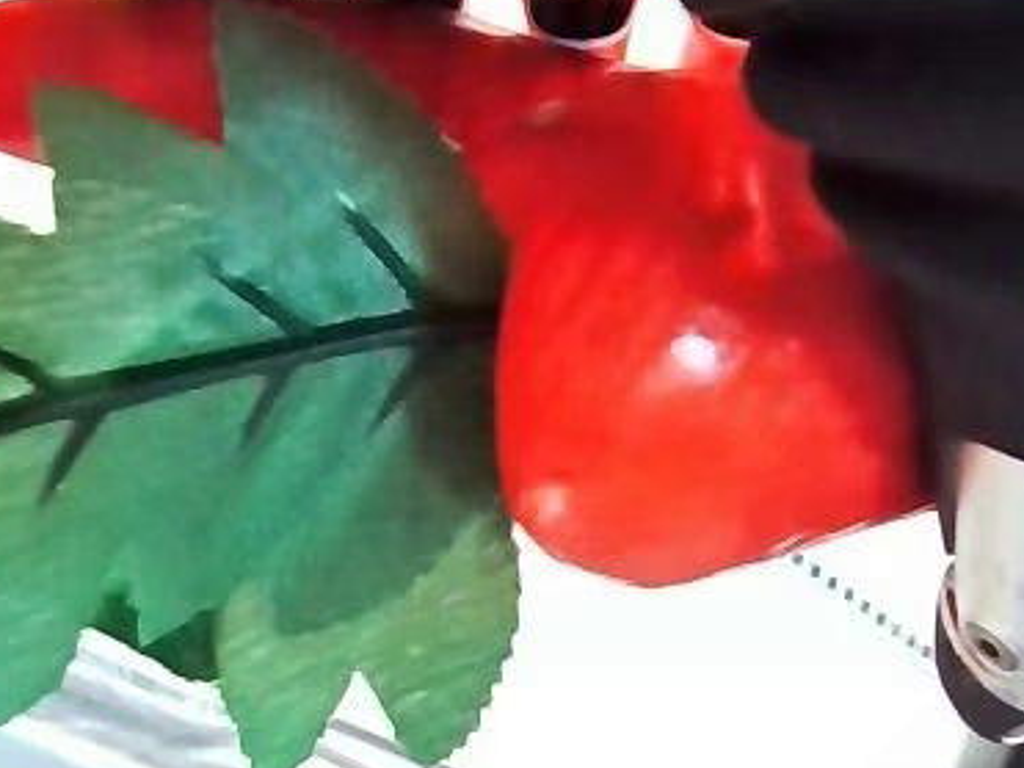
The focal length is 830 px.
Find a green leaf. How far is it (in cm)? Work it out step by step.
Location: (429, 653)
Edge pixels: (232, 713), (516, 619)
Span in pixels = √((516 - 232)² + (713 - 619)²) = 299 px
Actual span ≈ 3.4 cm
Distance = focal length · actual span / span in pixels = 830 · 3.4 / 299 = 9.4 cm
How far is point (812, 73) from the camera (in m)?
0.062
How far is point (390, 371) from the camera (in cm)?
9.1
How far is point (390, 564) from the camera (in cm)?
9.6
